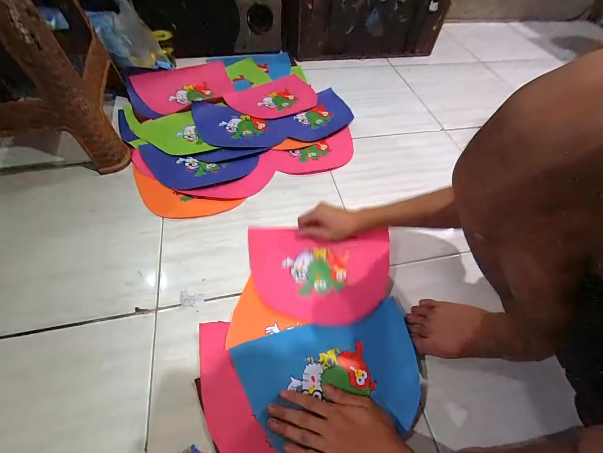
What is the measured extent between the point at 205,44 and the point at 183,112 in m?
0.452

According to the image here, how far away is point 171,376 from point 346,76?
1.050 metres

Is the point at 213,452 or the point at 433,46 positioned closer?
the point at 213,452

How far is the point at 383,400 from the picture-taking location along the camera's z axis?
42.7cm

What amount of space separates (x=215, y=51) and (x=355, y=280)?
1083 millimetres

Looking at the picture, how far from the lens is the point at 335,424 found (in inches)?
15.40

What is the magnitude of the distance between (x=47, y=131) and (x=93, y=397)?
0.547 m

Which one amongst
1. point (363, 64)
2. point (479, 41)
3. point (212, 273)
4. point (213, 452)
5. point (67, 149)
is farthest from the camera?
point (479, 41)

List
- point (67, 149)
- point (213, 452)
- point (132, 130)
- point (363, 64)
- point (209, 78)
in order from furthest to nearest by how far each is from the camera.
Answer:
point (363, 64)
point (209, 78)
point (132, 130)
point (67, 149)
point (213, 452)

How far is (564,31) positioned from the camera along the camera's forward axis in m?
1.295

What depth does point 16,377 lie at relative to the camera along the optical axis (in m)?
0.418

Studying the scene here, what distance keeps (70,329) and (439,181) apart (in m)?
0.820

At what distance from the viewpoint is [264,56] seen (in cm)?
105.8

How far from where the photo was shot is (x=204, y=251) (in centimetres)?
55.4

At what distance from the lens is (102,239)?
1.828ft

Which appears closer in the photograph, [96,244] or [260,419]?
[260,419]

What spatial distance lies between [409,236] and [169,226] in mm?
518

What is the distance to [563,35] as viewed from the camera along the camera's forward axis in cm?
128.6

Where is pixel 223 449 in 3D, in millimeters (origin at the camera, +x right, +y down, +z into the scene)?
(-107, 305, 380)

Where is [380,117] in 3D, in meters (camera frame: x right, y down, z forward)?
(0.244, -0.336, 0.856)

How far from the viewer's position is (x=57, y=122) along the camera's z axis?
21.91 inches

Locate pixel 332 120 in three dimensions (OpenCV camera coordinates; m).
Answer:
(0.095, -0.319, 0.836)

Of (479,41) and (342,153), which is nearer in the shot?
(342,153)
